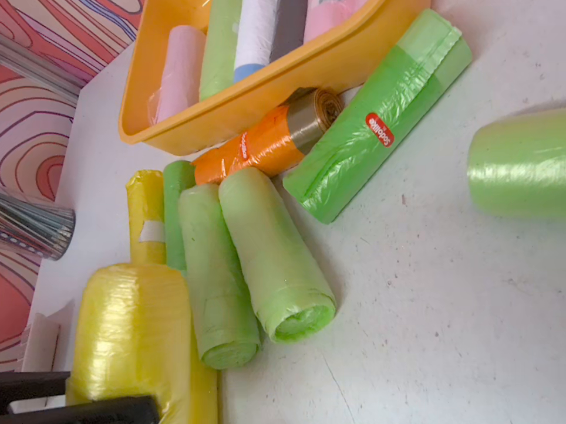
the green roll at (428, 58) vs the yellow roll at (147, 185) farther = The yellow roll
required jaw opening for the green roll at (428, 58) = 4.2 centimeters
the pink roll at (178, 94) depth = 44.0 centimeters
